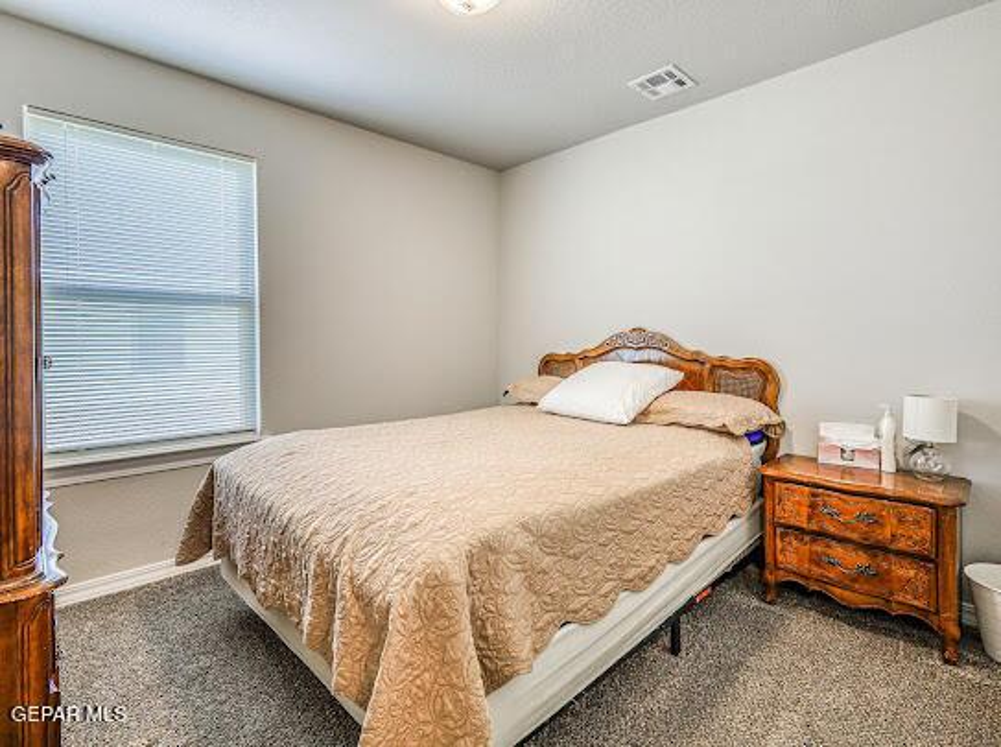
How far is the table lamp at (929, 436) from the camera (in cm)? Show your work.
Edges: (929, 395), (929, 478)
Physical size ≈ 34.2 cm
Size in the image = 478 − 395 = 83 px
Focal length ≈ 500 px
Distance = focal length × physical size ÷ size in the image = 500 × 34.2 ÷ 83 = 206.0 cm
